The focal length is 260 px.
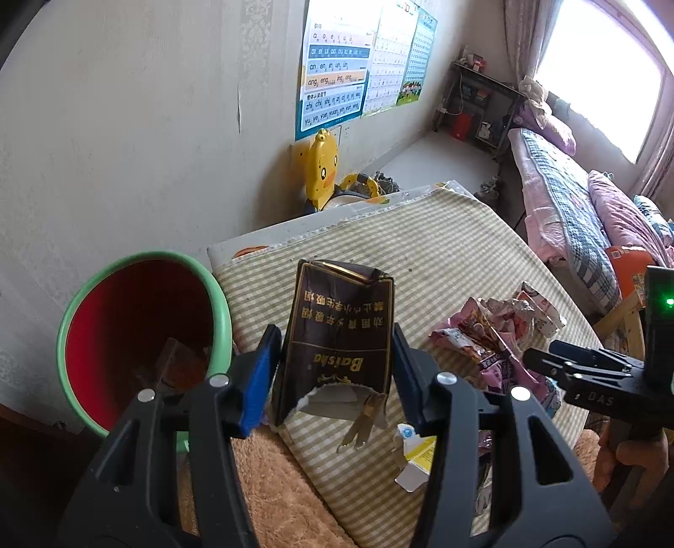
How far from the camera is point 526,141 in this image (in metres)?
1.14

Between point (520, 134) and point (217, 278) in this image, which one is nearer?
point (217, 278)

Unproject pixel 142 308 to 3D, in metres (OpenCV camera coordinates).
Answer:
(-0.293, 0.066, 0.310)

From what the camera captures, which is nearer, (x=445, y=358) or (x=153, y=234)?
(x=445, y=358)

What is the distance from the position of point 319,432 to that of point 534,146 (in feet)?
5.45

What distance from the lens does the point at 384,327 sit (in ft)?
0.35

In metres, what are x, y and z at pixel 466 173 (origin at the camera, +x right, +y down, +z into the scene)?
(0.924, -0.652, 1.598)

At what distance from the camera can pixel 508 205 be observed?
1.21 meters

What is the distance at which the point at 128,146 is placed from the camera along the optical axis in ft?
0.92

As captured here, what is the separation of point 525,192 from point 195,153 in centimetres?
105.0

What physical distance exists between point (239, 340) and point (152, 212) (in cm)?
33.5

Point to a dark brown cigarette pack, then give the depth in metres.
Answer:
[339, 337], 0.107 metres

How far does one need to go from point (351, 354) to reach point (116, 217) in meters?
0.46

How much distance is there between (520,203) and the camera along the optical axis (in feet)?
3.77

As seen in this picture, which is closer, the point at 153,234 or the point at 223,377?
the point at 223,377

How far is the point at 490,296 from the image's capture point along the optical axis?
33.5 cm

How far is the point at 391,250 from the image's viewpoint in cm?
36.4

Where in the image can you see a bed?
(569, 210)

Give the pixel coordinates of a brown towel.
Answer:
(269, 485)

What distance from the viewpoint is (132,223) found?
36.2 centimetres
